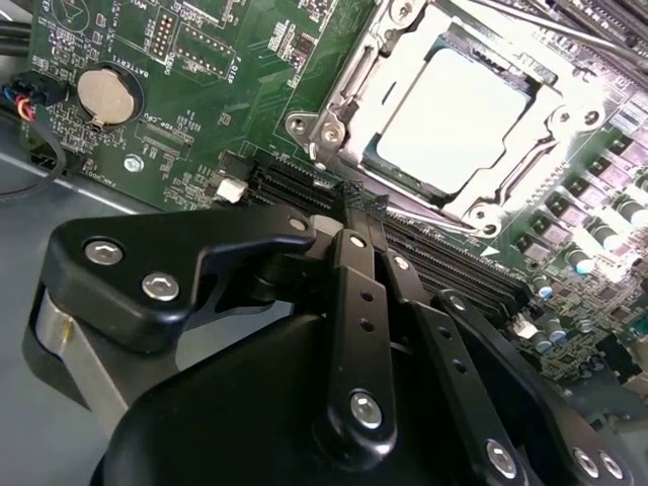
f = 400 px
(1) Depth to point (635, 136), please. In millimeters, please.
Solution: 151 mm
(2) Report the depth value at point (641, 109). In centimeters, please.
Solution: 14.6 cm
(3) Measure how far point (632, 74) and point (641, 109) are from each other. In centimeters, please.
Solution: 1.5 cm
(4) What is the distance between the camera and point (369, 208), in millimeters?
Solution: 152 mm
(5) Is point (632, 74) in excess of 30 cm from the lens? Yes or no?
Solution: No
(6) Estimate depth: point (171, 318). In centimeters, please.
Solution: 6.8 cm
